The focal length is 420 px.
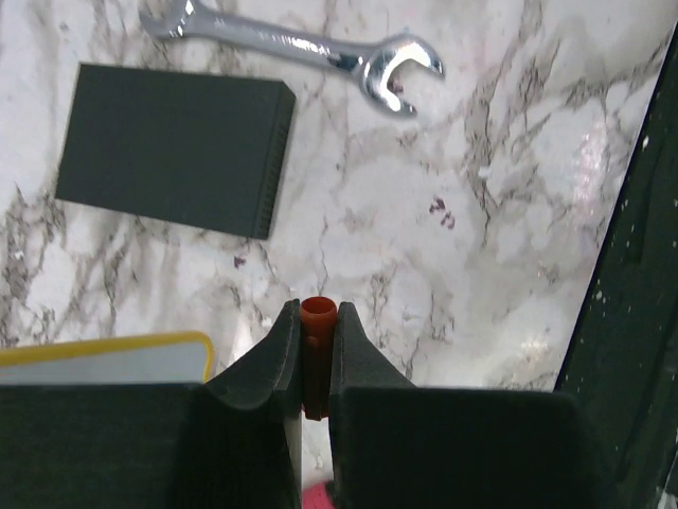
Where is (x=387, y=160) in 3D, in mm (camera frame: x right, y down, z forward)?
(28, -62, 260)

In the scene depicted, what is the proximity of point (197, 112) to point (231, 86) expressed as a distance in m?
0.028

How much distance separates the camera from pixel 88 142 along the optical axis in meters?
0.286

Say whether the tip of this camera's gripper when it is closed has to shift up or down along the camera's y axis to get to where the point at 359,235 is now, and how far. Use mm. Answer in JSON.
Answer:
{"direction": "up", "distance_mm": 34}

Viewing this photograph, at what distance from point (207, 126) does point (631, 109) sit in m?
0.250

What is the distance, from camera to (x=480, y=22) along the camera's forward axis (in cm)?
24.9

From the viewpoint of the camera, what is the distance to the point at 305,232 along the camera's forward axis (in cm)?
27.2

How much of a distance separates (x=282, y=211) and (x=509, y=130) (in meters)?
0.149

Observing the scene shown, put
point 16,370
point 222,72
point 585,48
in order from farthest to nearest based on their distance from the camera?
point 222,72
point 585,48
point 16,370

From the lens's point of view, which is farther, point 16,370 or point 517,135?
point 517,135

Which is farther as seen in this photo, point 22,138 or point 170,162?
point 22,138

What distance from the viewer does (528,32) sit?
0.796 feet

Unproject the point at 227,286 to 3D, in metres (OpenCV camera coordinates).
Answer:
(-0.079, 0.019, 0.285)

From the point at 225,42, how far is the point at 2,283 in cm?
26.3

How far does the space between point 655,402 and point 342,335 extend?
8.22 inches

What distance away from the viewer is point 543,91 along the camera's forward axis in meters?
0.239

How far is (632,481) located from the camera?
22.0 cm

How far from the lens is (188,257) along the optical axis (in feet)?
0.961

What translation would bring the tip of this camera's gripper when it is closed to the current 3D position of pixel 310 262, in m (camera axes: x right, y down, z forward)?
(-0.014, -0.017, 0.121)

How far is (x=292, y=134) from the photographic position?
27.7cm

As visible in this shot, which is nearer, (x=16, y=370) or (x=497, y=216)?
(x=16, y=370)

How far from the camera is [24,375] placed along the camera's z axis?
16.5 cm

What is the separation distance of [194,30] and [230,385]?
0.971 feet

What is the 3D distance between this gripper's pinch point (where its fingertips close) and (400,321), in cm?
11.6

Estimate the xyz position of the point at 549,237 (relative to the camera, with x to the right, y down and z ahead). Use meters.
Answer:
(0.118, -0.013, 0.236)

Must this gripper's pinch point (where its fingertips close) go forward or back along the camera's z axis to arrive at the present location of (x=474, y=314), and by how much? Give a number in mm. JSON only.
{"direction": "forward", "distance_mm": 95}

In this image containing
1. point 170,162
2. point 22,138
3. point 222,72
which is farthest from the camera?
point 22,138
